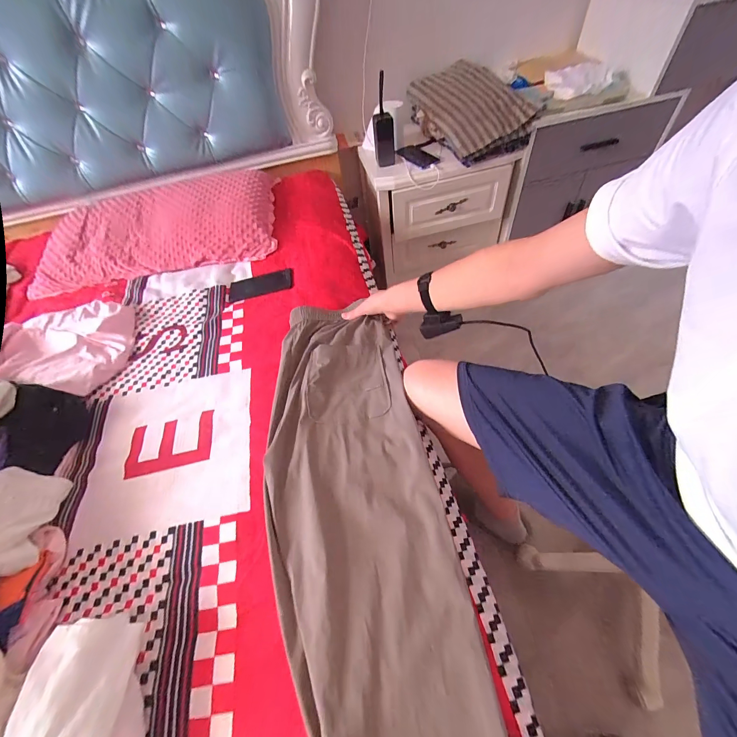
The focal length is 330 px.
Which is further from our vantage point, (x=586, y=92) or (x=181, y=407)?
(x=586, y=92)

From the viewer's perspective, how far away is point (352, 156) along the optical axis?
1165 mm

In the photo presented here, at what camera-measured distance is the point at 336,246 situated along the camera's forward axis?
890 millimetres

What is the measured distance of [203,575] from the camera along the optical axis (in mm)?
464

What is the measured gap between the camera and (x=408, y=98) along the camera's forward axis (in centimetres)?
106.9

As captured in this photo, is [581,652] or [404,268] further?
[404,268]

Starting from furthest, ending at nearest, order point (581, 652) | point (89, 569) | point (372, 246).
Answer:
point (372, 246), point (581, 652), point (89, 569)

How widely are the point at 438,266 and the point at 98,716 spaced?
4.465 ft

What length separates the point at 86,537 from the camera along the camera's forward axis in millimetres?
527

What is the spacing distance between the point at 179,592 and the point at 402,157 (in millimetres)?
1224

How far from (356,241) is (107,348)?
67.4cm

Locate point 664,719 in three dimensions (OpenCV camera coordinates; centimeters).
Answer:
(55.0, 65.3, 60.9)

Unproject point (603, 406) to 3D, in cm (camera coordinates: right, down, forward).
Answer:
(31.0, 5.0, 43.2)

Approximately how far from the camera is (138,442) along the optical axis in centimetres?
62.0

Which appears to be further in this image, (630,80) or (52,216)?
(52,216)

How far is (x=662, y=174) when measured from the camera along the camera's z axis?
23.9cm

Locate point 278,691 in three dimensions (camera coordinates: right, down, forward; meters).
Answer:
(-0.109, 0.391, 0.396)

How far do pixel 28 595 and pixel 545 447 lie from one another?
0.769m

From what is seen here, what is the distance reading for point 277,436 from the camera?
543mm

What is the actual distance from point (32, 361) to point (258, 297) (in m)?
0.500

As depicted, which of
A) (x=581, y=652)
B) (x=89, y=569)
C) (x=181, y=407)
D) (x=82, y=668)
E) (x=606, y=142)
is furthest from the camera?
(x=606, y=142)

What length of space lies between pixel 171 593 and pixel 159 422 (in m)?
0.305

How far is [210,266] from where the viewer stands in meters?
0.900
